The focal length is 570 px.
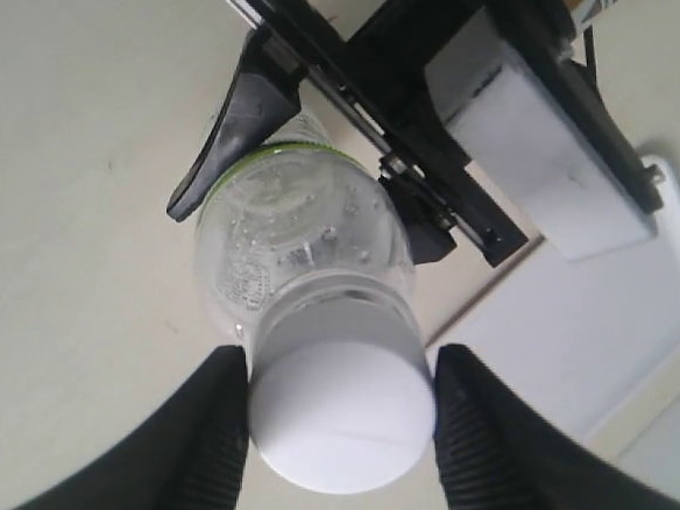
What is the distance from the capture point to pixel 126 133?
0.30 meters

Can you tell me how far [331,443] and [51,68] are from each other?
0.27 metres

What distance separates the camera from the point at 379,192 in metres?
0.17

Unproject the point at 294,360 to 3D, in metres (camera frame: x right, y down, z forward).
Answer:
(-0.008, 0.019, 0.105)

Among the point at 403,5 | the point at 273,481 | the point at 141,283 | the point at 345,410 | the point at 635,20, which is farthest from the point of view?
the point at 635,20

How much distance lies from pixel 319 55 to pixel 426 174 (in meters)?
0.06

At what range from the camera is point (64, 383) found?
0.34 metres

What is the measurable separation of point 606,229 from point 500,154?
0.04 meters

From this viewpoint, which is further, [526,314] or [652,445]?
[652,445]

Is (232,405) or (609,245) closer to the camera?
(232,405)

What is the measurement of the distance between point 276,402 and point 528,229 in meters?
0.36

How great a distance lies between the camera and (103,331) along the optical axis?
1.092ft

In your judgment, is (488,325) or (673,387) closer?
(488,325)

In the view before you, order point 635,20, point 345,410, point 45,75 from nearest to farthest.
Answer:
1. point 345,410
2. point 45,75
3. point 635,20

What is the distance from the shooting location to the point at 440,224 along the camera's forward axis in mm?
225

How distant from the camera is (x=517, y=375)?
47.0cm

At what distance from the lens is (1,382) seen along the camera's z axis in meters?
0.32

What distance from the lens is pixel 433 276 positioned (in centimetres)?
40.8

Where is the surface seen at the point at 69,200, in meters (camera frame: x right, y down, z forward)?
(-0.142, -0.029, 0.301)

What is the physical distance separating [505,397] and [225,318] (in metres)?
0.09

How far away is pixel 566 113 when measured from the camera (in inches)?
5.13

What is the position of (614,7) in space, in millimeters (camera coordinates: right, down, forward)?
(184, -167, 384)
